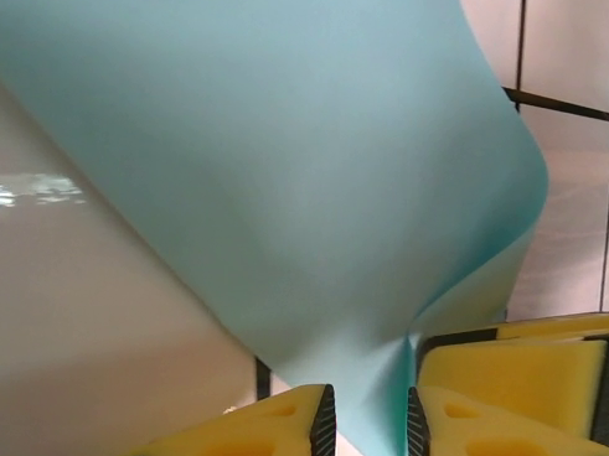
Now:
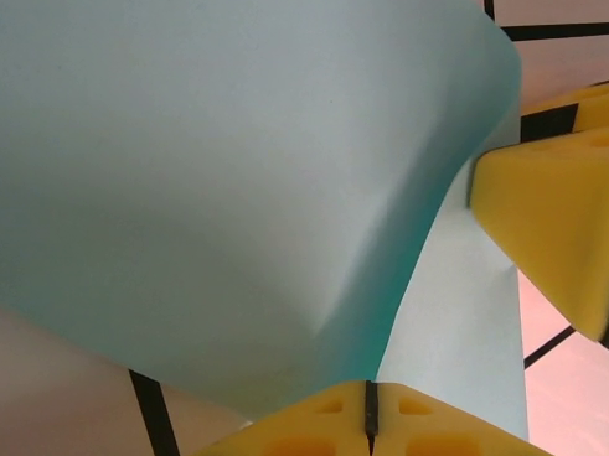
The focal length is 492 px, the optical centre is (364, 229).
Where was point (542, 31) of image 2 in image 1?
[549, 103]
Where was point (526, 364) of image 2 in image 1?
hidden
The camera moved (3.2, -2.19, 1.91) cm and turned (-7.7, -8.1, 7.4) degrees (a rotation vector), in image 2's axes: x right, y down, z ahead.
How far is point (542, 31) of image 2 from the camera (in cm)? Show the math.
In image 1: (549, 103)
Lens distortion: small
Corrected for the turn = (549, 103) rotated by (7.7, 8.1, -7.4) degrees = (620, -12)
Parallax in x = 620 - 542 = 78 px
Pixels from centre = 620 - 364 = 256 px
Depth = (focal length * move right - pixels from centre * move ahead) / parallax = (492 * 3.2 - 256 * 1.91) / 78 = (1574.4 - 488.96) / 78 = 1085.44 / 78 = 13.9 cm
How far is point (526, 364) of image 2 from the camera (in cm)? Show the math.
In image 1: hidden, so can't triangulate
Depth ≈ 15.8 cm
